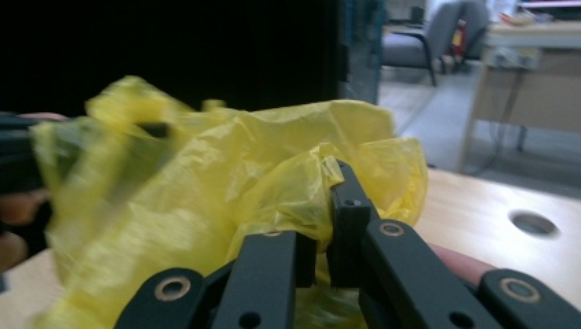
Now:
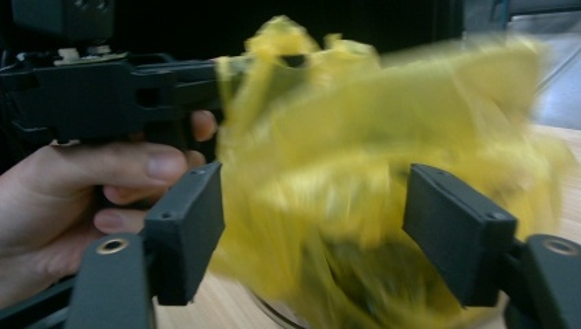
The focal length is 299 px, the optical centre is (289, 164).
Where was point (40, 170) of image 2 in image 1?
out of view
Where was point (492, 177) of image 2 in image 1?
hidden
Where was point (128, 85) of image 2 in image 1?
moved
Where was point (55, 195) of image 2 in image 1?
out of view
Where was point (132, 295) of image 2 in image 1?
on the gripper
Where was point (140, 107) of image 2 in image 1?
moved
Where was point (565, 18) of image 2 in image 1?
[416, 73]
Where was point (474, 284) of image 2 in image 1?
on the gripper
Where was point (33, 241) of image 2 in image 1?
out of view
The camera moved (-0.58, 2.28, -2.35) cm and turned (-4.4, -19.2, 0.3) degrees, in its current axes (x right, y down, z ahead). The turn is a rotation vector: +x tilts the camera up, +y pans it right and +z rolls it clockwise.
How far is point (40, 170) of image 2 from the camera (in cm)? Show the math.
Same point in image 1: out of view, so can't triangulate
Depth by eye ≈ 14.2 cm
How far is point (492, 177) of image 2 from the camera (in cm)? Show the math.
Same point in image 1: hidden, so can't triangulate
Depth by eye ≈ 11.1 cm
